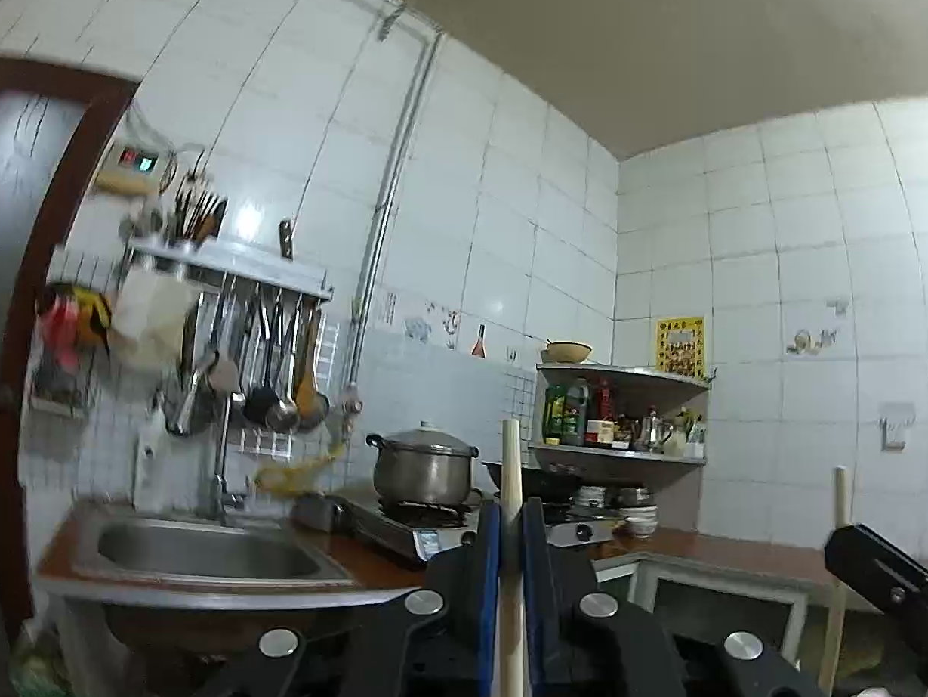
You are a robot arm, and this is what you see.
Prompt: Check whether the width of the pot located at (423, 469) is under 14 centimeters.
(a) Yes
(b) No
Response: b

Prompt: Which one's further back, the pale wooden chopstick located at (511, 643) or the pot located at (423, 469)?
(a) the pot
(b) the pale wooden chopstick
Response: a

